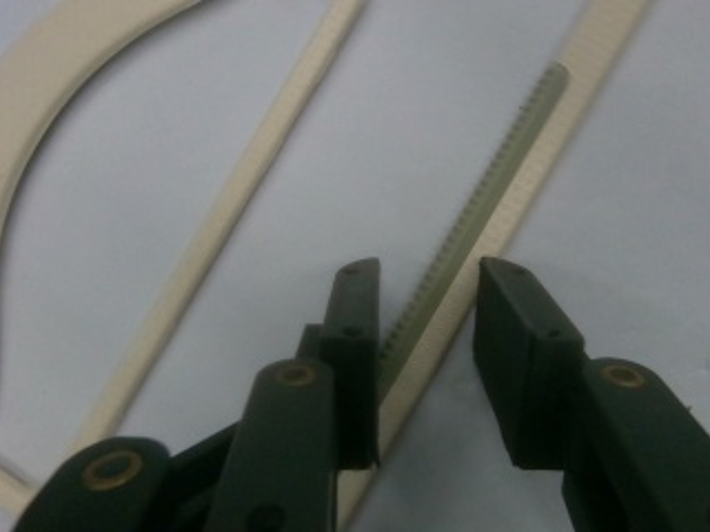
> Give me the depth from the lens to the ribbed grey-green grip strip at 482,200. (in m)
0.110 m
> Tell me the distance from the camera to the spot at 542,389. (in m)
0.068 m
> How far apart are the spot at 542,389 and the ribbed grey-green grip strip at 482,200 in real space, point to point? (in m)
0.053 m
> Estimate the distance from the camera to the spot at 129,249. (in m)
0.119 m
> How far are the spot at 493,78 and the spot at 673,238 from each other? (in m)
0.055 m
